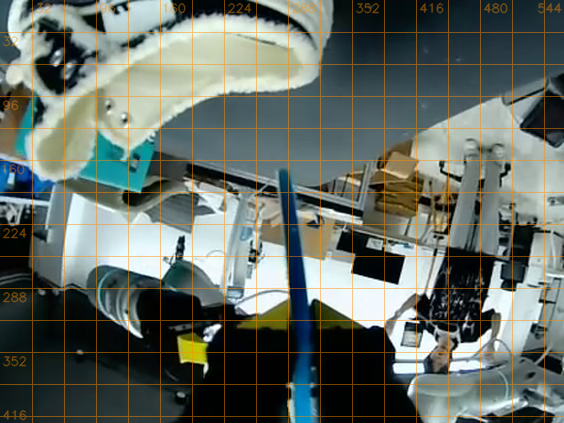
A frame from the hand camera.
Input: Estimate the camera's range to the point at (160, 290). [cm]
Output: 34.1 cm
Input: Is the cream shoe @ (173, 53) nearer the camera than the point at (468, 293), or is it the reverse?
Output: The cream shoe @ (173, 53)
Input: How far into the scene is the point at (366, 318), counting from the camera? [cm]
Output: 332.3 cm
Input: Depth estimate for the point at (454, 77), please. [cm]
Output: 15.0 cm
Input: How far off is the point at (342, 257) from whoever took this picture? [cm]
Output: 329.0 cm
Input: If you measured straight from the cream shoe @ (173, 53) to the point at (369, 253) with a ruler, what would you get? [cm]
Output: 315.0 cm
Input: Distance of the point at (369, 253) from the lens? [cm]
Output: 305.8 cm
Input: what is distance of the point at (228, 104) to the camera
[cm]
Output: 32.3 cm
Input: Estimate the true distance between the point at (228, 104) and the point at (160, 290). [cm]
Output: 25.8 cm
